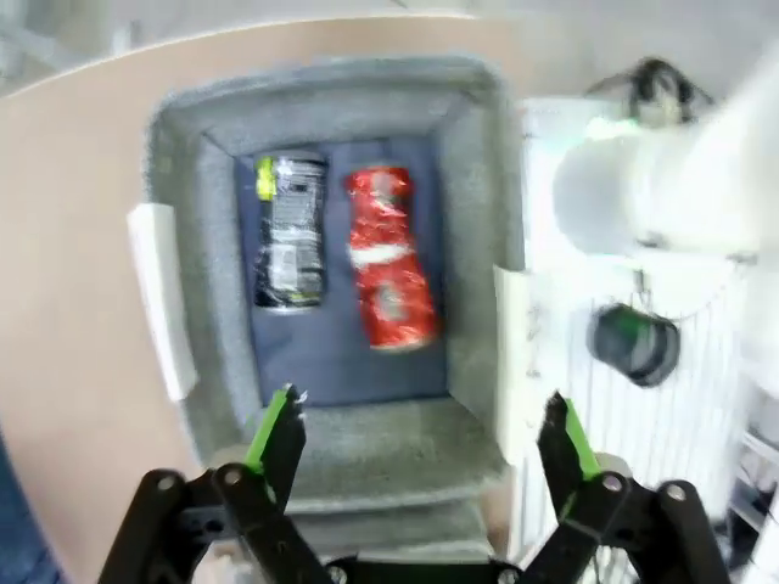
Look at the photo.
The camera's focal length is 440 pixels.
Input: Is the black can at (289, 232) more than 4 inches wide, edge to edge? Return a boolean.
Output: false
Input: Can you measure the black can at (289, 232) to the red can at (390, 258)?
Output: ~2.8 inches
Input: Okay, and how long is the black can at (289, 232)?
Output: ~4.1 inches
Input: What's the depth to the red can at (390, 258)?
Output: ~11.8 inches
